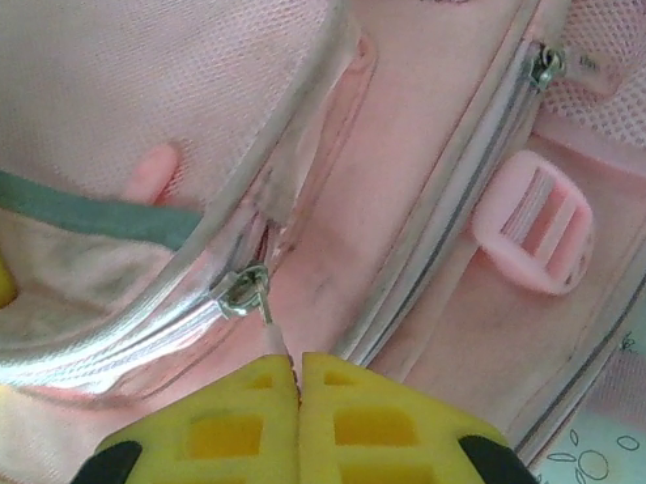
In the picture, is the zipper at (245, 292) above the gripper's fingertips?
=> yes
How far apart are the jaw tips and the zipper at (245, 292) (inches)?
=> 1.0 inches
